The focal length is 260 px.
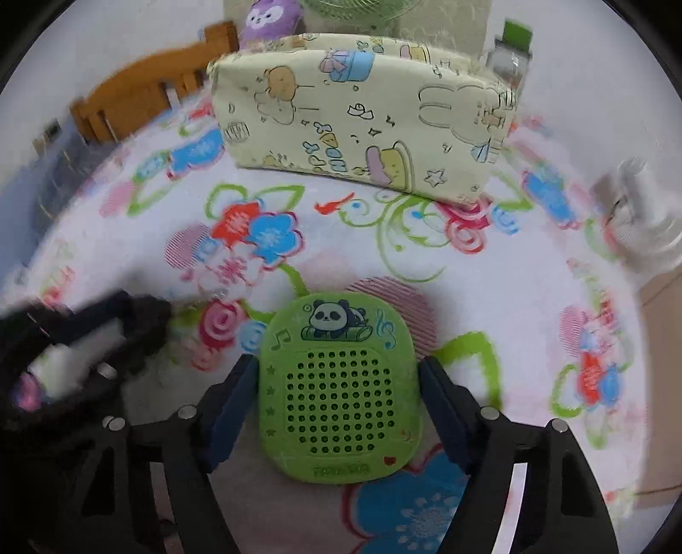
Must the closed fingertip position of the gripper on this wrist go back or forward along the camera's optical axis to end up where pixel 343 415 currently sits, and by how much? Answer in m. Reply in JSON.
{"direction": "back", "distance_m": 0.026}

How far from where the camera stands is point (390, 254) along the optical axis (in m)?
0.152

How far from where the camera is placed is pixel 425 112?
0.115 m

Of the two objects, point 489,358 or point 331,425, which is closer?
point 331,425

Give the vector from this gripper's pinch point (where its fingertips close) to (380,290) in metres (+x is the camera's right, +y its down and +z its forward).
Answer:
(0.021, -0.037, 0.012)

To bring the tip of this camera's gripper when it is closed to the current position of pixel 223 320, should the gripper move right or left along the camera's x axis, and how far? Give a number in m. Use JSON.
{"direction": "left", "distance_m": 0.064}

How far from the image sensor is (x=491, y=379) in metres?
0.116

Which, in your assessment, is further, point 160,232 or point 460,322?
point 160,232

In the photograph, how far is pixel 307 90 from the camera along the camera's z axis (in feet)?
0.389

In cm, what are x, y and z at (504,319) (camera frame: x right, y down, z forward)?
(9.7, 1.6, 13.2)

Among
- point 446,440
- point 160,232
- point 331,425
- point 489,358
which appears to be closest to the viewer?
point 446,440

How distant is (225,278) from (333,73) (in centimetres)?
13.4

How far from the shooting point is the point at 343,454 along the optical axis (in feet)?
0.307

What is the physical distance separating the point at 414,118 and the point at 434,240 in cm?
7.8

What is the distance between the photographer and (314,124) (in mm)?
141

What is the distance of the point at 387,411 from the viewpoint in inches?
4.06

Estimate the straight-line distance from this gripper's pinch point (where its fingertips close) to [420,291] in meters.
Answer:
0.058

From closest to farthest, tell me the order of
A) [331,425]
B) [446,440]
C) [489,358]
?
[446,440] < [331,425] < [489,358]

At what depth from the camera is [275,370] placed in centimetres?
11.2

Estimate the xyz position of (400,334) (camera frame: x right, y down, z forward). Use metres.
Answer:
(0.029, 0.020, 0.121)

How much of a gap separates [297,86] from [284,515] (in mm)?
223

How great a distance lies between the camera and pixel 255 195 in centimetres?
17.7

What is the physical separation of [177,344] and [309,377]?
0.078 meters

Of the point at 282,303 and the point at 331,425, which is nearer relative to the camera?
the point at 331,425

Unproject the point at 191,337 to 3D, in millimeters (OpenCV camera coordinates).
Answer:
(-81, 25, 126)

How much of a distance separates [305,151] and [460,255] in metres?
0.125

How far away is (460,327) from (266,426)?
10.9 centimetres
